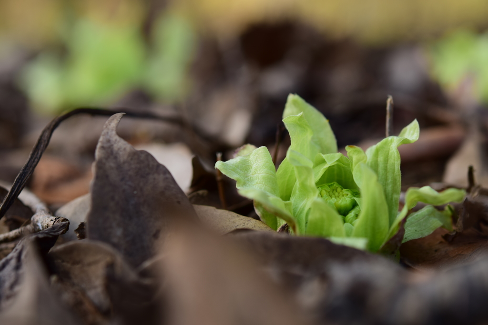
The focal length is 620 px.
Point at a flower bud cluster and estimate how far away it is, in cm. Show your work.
Location: (341, 200)
Opposite edges: (323, 185), (357, 216)
Span in pixels = sqrt((357 - 323)^2 + (216 - 185)^2) = 46 px
Real span ≈ 1.5 cm
Depth = focal length * real span / span in pixels = 620 * 1.5 / 46 = 20.2 cm
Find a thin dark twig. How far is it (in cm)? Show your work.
Location: (220, 183)
Opposite edges: (217, 152), (224, 209)
Span in pixels = sqrt((224 - 217)^2 + (209 - 152)^2) = 57 px
Real span ≈ 2.2 cm
Depth = focal length * real span / span in pixels = 620 * 2.2 / 57 = 23.9 cm
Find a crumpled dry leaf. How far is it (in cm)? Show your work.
Location: (131, 198)
Opposite edges: (111, 117), (147, 258)
Span in pixels = sqrt((147 - 111)^2 + (258 - 117)^2) = 146 px
Real span ≈ 4.4 cm
Depth = focal length * real span / span in pixels = 620 * 4.4 / 146 = 18.7 cm
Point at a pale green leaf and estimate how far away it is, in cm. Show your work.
Location: (391, 164)
Opposite edges: (389, 223), (414, 119)
Span in pixels = sqrt((414 - 389)^2 + (223 - 119)^2) = 107 px
Real span ≈ 3.4 cm
Depth = focal length * real span / span in pixels = 620 * 3.4 / 107 = 19.7 cm
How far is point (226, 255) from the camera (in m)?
0.15
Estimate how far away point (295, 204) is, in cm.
19.8
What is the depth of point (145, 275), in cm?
16.9
